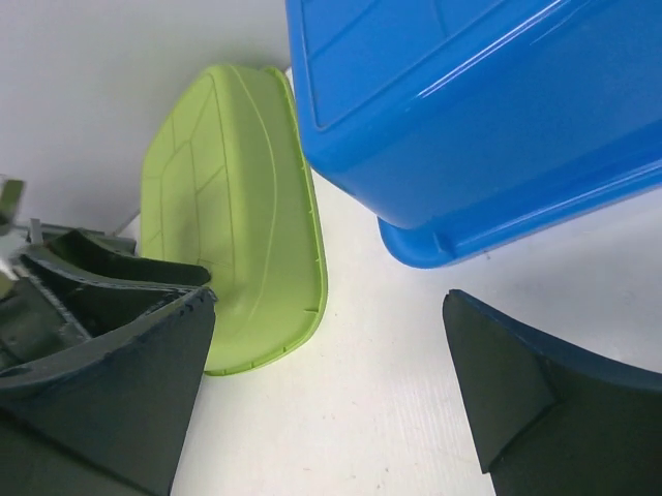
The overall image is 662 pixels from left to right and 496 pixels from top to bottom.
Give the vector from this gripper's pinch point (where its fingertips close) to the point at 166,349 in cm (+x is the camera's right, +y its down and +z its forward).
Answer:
(-4.3, 0.9, -4.2)

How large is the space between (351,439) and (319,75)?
0.929ft

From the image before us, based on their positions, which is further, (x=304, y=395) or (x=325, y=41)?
(x=304, y=395)

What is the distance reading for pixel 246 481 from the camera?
1.424ft

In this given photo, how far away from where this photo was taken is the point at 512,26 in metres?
0.15

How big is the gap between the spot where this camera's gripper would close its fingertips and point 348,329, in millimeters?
216

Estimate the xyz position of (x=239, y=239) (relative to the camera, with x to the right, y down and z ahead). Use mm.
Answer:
(-82, -10, 355)

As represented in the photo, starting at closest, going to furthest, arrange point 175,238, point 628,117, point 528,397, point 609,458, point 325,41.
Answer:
1. point 609,458
2. point 528,397
3. point 628,117
4. point 325,41
5. point 175,238

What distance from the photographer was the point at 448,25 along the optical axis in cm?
16.4

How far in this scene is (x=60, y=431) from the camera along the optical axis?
6.6cm

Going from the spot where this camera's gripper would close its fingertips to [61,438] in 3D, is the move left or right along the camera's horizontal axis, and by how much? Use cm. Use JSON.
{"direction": "left", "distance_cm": 4.4}

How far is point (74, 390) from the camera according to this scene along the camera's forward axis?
0.229ft

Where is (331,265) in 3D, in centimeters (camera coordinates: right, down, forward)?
(-0.1, 1.3, 38.4)

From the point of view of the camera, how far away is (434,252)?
0.925 feet

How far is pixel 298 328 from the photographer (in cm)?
38.5

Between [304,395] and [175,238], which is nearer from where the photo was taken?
[304,395]

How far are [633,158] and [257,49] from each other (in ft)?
1.31

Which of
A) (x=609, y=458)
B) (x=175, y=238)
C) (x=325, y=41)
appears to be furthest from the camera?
(x=175, y=238)

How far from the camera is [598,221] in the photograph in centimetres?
23.2

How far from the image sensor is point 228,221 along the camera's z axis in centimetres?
37.2

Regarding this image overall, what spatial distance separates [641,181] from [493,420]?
0.588 feet

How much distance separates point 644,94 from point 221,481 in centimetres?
52.1

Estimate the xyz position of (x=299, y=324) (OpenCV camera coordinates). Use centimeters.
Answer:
(-3.1, 7.0, 38.2)

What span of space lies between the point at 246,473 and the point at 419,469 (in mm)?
230

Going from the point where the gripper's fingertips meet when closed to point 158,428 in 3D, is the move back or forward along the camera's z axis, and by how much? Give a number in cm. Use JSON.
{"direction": "back", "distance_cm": 4.6}

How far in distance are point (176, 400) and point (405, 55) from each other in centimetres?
16.3

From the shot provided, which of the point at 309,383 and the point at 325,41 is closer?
the point at 325,41
